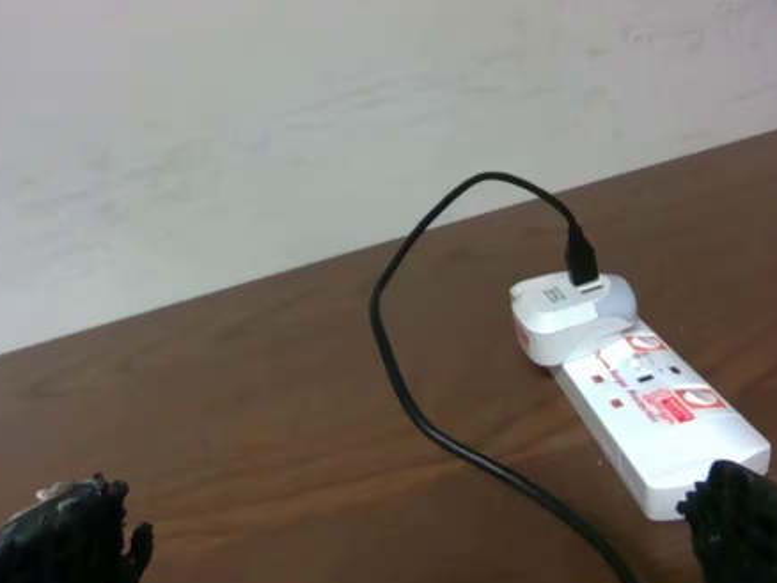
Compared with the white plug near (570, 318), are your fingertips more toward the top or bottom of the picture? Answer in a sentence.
The fingertips are closer to the bottom edge than the white plug near (570, 318).
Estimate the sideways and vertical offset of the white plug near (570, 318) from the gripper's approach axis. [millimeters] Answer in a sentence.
Move the gripper 101 mm to the right and 69 mm down.
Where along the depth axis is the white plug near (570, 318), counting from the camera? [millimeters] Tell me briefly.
It's roughly 334 mm from the lens.
